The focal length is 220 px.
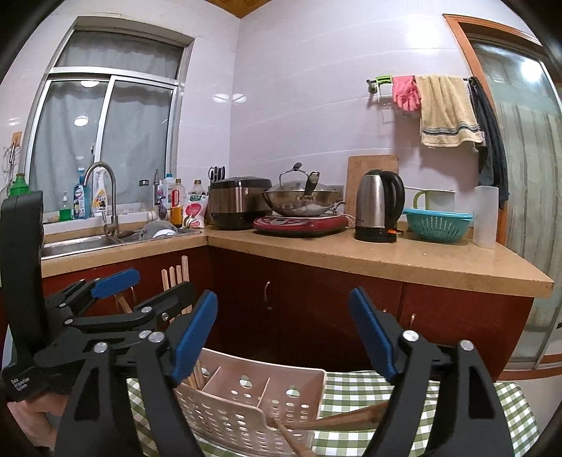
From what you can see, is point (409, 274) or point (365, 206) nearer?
point (409, 274)

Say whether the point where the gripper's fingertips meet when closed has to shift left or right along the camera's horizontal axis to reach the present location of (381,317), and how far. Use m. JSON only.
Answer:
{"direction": "right", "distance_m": 0.046}

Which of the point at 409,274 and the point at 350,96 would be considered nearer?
the point at 409,274

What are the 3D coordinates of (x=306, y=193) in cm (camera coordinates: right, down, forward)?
(7.5, -14.1, 68.3)

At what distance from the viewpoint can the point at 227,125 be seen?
4.905 feet

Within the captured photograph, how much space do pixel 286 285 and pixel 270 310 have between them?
0.392ft

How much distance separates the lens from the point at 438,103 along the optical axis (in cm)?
59.9

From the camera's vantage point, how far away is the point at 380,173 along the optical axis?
614mm

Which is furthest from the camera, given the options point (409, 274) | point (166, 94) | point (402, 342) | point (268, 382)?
point (166, 94)

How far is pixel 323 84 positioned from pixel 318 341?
1.263m

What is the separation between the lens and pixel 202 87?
1.247m

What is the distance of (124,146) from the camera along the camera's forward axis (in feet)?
3.464

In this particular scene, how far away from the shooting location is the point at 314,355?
1.903ft

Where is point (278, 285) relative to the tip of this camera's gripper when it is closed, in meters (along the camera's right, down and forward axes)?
(-0.014, 0.109, 0.507)

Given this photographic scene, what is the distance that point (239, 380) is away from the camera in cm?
21.8

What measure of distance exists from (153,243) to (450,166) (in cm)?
124.0

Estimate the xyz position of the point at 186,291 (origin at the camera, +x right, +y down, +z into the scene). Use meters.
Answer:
(-0.069, 0.039, 0.141)

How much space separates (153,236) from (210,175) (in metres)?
0.475

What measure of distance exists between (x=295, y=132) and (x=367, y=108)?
0.447 metres

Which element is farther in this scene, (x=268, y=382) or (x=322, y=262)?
(x=322, y=262)

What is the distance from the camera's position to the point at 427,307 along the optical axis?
381 millimetres

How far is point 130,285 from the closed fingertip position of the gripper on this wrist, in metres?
0.166

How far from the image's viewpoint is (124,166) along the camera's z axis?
108.4 centimetres

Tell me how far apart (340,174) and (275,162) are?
17.18 inches

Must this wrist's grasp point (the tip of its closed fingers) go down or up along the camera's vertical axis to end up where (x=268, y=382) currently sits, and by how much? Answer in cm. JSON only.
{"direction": "down", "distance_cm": 12.8}

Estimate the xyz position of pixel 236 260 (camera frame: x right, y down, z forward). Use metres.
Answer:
(-0.162, 0.082, 0.743)

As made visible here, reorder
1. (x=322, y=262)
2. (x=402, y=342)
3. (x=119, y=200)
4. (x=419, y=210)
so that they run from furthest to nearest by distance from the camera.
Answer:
(x=119, y=200) → (x=419, y=210) → (x=322, y=262) → (x=402, y=342)
